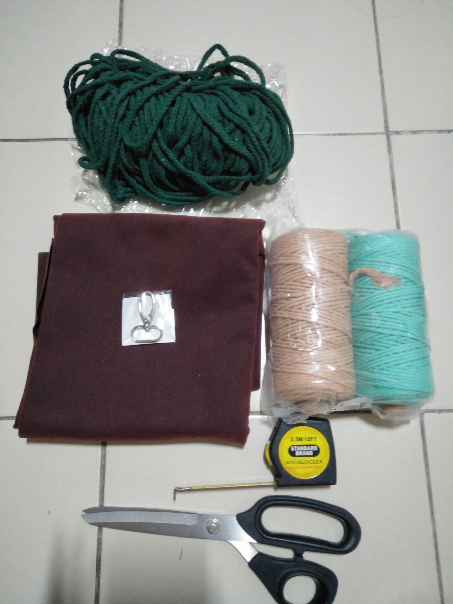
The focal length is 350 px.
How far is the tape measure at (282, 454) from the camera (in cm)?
31.5
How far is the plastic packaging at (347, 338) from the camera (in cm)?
31.9
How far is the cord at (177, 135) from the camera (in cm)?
36.4
